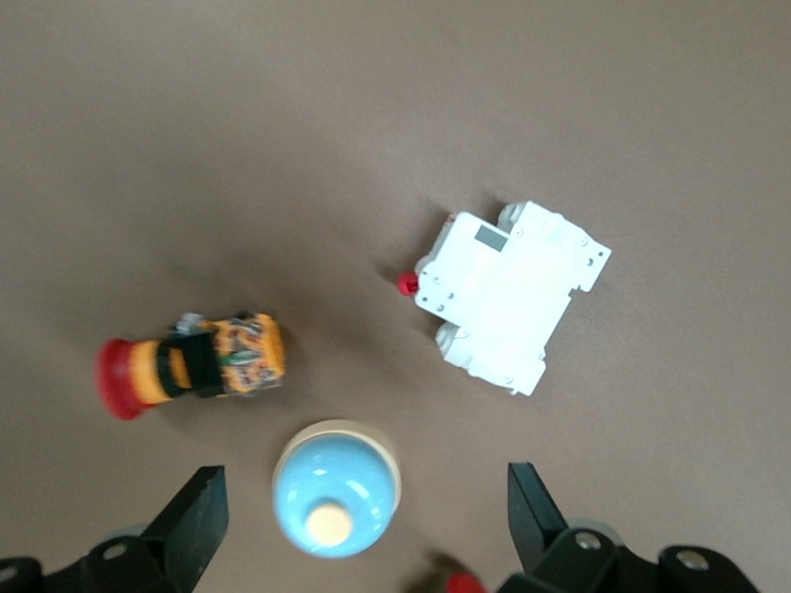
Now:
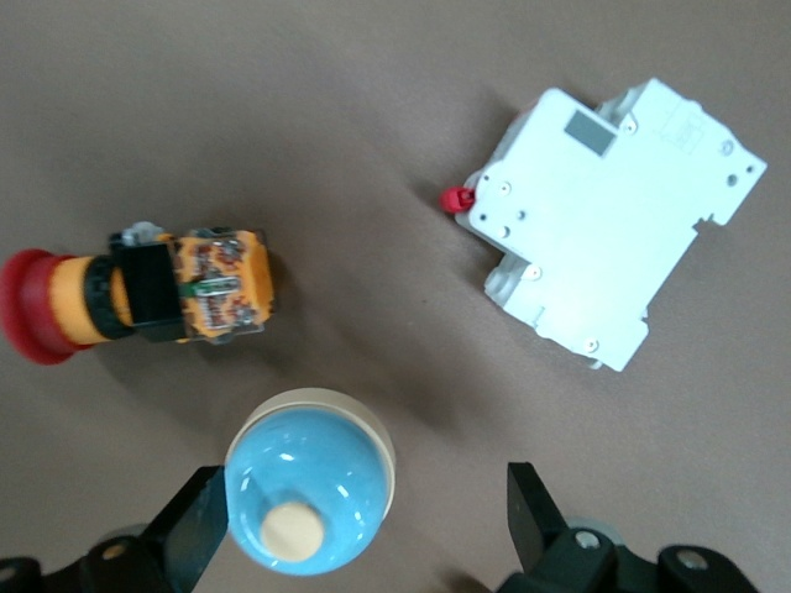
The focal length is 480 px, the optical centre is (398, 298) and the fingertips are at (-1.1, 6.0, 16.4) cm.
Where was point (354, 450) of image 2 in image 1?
[368, 463]
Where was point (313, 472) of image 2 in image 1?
[341, 481]
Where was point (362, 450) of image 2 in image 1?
[375, 462]
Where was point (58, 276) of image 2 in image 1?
[133, 357]
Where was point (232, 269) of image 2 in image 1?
[255, 344]
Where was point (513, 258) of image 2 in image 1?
[449, 323]
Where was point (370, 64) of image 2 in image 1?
[341, 188]
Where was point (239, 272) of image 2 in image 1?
[260, 346]
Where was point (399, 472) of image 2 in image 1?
[403, 476]
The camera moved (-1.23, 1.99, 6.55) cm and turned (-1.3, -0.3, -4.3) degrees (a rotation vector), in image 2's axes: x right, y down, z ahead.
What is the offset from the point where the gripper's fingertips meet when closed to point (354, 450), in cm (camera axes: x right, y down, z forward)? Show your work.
In image 1: (368, 463)
Lens distortion: small
Without the rotation = (368, 463) rotated by (1.3, 0.3, 4.3) degrees = (359, 448)
Disparity in x = 359 − 354 = 5 px, too small to triangulate
Estimated depth ≈ 15.9 cm
Right of the camera = (x − centre x) × depth / focal length = (354 − 398) × 15.9 / 480 = -1.5 cm
Down from the camera = (y − centre y) × depth / focal length = (450 − 298) × 15.9 / 480 = 5.0 cm
Offset = (right, down, depth) − fingertips = (-1.5, 5.0, 15.9) − (-1.1, 6.0, 16.4) = (-0.4, -1.0, -0.5) cm
If I closed now, would that point be between the fingertips? yes
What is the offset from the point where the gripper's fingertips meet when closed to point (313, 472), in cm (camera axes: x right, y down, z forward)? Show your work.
In image 1: (341, 481)
Lens distortion: too large to triangulate
Estimated depth ≈ 15.2 cm
Right of the camera = (x − centre x) × depth / focal length = (313 − 398) × 15.2 / 480 = -2.7 cm
Down from the camera = (y − centre y) × depth / focal length = (472 − 298) × 15.2 / 480 = 5.5 cm
Offset = (right, down, depth) − fingertips = (-2.7, 5.5, 15.2) − (-1.1, 6.0, 16.4) = (-1.6, -0.5, -1.2) cm
If I closed now, would that point be between the fingertips? yes
